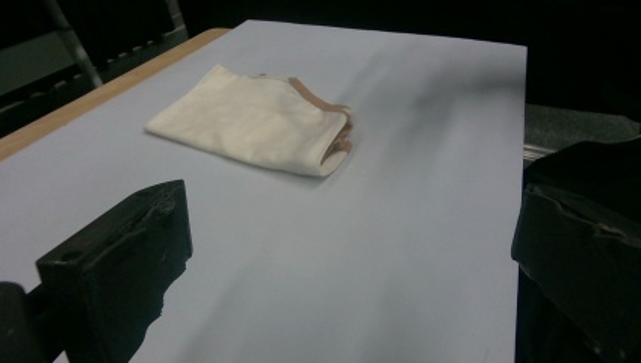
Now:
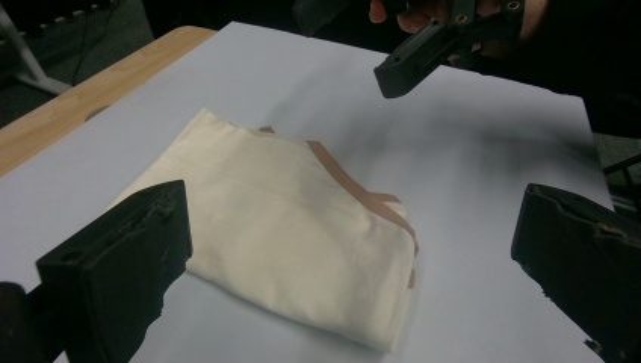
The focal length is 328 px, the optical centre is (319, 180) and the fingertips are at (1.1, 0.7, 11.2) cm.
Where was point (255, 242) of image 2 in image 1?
[243, 131]
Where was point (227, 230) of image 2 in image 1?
[227, 126]
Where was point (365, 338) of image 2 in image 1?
[303, 164]
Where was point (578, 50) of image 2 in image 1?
out of view
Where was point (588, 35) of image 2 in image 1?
out of view
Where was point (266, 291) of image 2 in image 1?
[247, 152]
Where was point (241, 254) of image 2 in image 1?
[234, 137]
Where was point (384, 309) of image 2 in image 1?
[317, 149]
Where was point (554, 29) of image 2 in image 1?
out of view
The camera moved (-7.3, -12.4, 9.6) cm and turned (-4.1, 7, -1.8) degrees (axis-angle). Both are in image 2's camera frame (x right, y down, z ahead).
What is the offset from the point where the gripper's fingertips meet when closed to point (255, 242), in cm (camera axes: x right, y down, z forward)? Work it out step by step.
Same point in image 1: (243, 131)
Lens distortion: small
Corrected for the turn = (243, 131) rotated by (4.1, -7, 1.8) degrees = (200, 101)
Shift in y = 101 − 242 = -141 px
Pixels from centre = 101 − 180 = -79 px
Depth = (focal length × move down − pixels from centre × move ahead) / shift = (328 × (-12.4) − (-79) × 9.6) / (-141) = (-4067.2 − (-758.4)) / (-141) = -3308.8 / (-141) = 23.5 cm
Right of the camera = (x − centre x) × depth / focal length = (255 − 319) × 23.5 / 328 = -4.6 cm
Down from the camera = (y − centre y) × depth / focal length = (242 − 180) × 23.5 / 328 = 4.4 cm
Offset = (right, down, depth) − fingertips = (-4.6, 4.4, 23.5) − (1.1, 0.7, 11.2) = (-5.7, 3.7, 12.3) cm
If I closed now, would that point be between the fingertips? no
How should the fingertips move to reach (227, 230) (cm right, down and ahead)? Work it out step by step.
Same point in image 1: (227, 126)
Lens distortion: small
Corrected for the turn = (227, 126) rotated by (4.1, -7, 1.8) degrees = (182, 95)
Shift in y = 95 − 230 = -135 px
Pixels from centre = 95 − 180 = -85 px
Depth = (focal length × move down − pixels from centre × move ahead) / shift = (328 × (-12.4) − (-85) × 9.6) / (-135) = (-4067.2 − (-816)) / (-135) = -3251.2 / (-135) = 24.1 cm
Right of the camera = (x − centre x) × depth / focal length = (227 − 319) × 24.1 / 328 = -6.8 cm
Down from the camera = (y − centre y) × depth / focal length = (230 − 180) × 24.1 / 328 = 3.7 cm
Offset = (right, down, depth) − fingertips = (-6.8, 3.7, 24.1) − (1.1, 0.7, 11.2) = (-7.9, 3.0, 12.9) cm
If I closed now, would that point be between the fingertips? no
